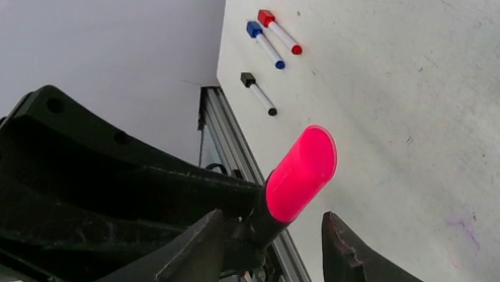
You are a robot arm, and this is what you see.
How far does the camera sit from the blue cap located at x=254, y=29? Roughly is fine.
47 centimeters
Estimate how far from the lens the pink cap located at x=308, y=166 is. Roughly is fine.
14 centimeters
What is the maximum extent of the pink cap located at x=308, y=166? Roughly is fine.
4 centimeters
